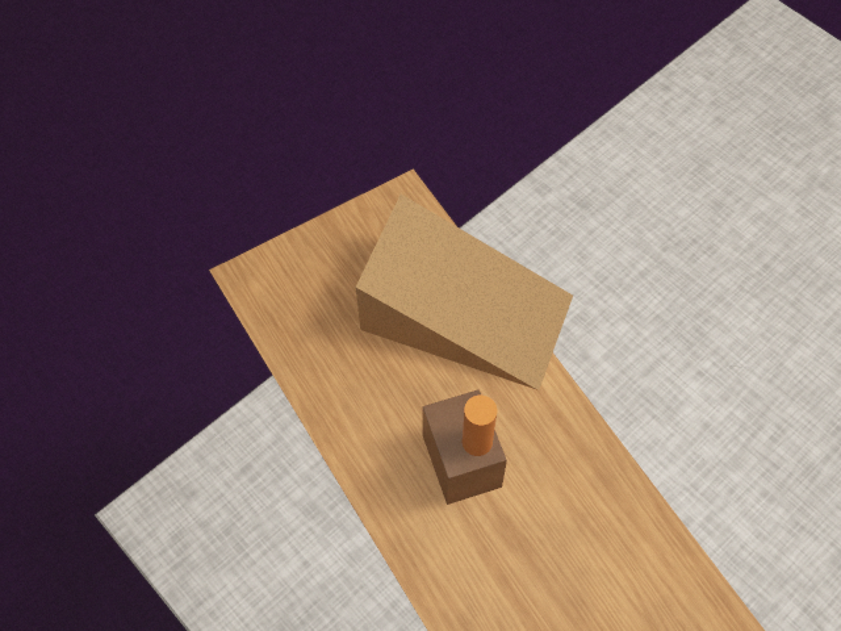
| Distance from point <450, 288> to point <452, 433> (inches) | 6.1 |
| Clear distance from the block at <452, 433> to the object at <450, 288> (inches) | 1.9 |
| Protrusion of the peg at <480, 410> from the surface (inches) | 2.6 |
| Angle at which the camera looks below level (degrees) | 61 |
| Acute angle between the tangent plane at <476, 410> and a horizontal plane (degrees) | 0 |
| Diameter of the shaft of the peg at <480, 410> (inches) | 1.0 |
